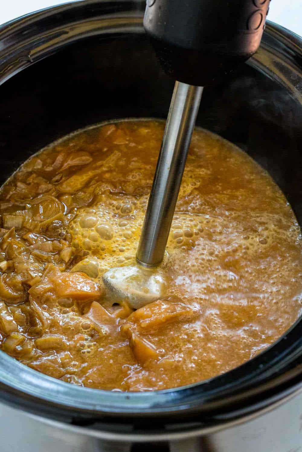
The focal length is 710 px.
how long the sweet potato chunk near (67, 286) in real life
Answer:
6.3 cm
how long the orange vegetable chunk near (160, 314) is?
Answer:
5.9 cm
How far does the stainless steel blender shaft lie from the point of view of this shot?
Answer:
56.1 cm
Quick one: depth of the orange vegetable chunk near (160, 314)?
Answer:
59.7 cm
